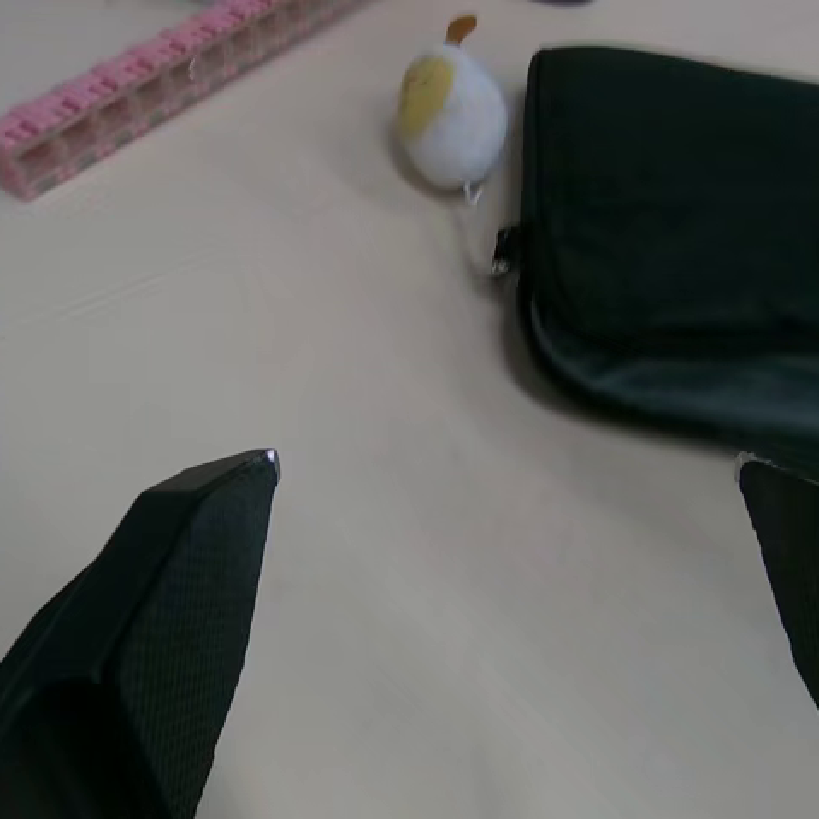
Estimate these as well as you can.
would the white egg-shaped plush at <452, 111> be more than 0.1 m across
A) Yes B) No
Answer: B
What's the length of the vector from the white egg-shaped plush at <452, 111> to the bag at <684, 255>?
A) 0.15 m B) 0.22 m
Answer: A
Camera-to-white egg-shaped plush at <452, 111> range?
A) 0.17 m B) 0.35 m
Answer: B
